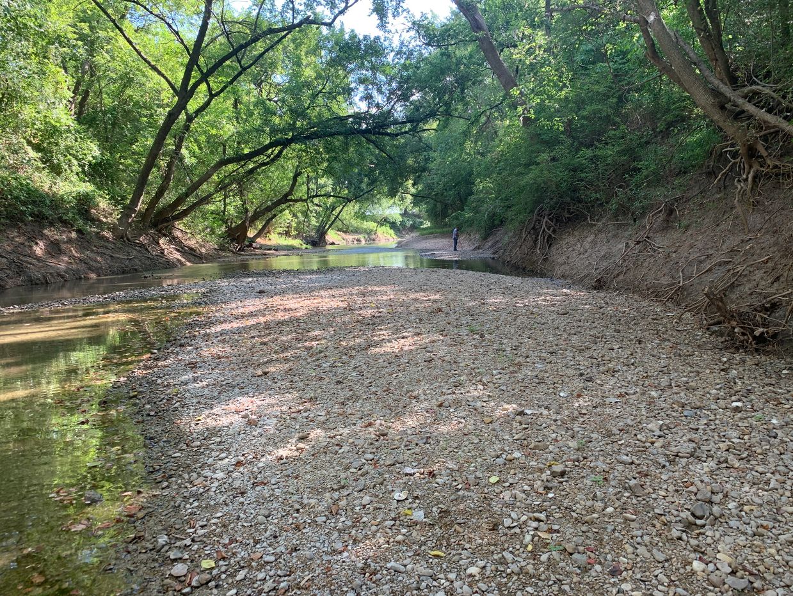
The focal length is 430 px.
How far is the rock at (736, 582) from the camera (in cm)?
230.9
